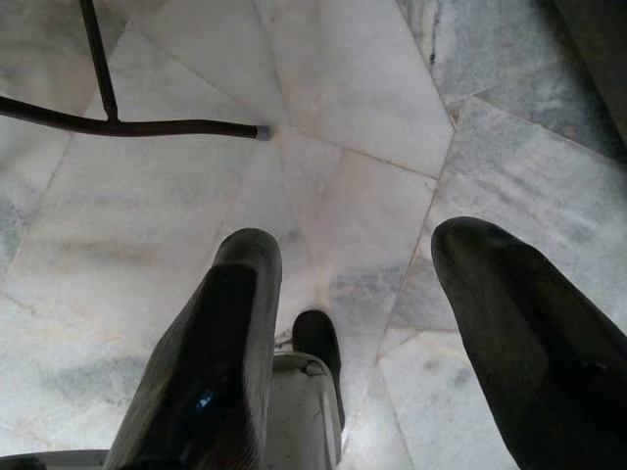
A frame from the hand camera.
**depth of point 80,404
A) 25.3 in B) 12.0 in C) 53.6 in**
A

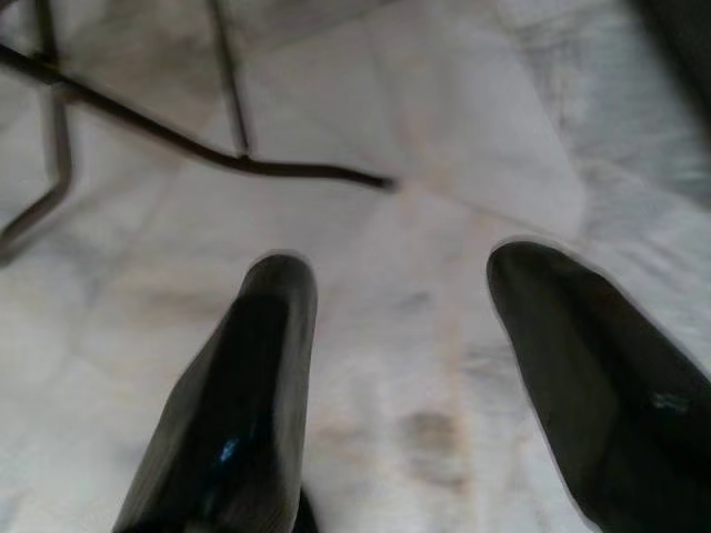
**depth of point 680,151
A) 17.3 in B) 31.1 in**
B

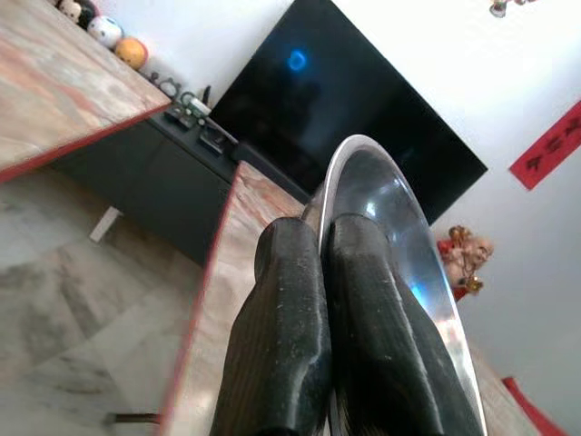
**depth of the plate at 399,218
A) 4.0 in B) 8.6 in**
B

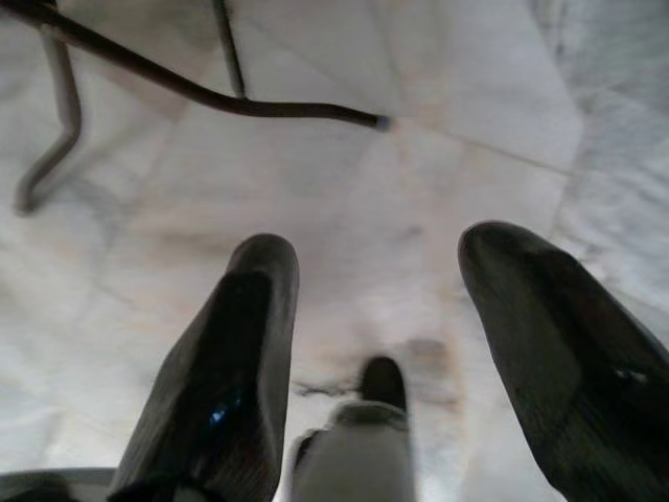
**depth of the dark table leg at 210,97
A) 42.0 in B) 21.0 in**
B

